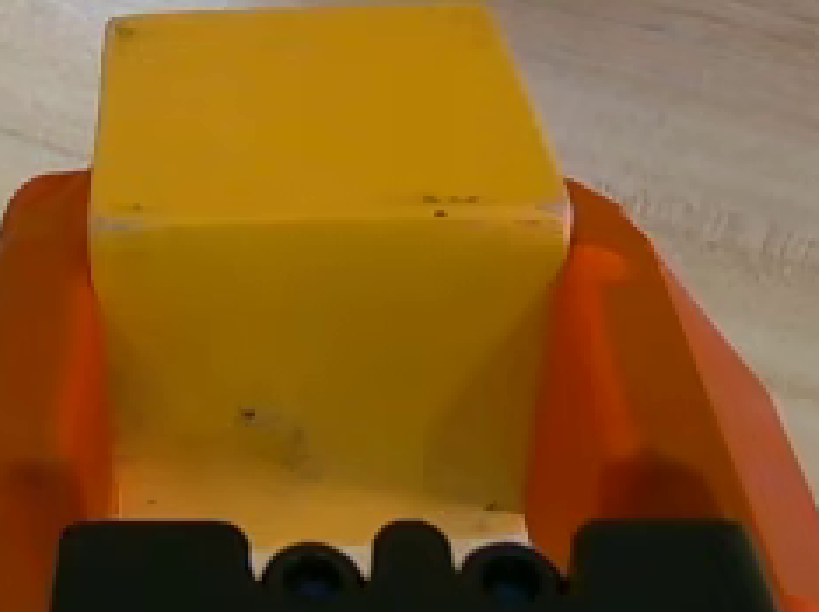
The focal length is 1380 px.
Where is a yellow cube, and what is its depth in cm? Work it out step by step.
Location: (330, 197)
Edges: (96, 282), (558, 267)
Size in pixels = sqrt((558 - 96)^2 + (282 - 267)^2) = 462 px
Physical size ≈ 4.1 cm
Depth = focal length * physical size / size in pixels = 1380 * 4.1 / 462 = 12.2 cm
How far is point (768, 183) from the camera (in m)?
0.216
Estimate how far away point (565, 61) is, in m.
0.213
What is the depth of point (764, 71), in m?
0.209
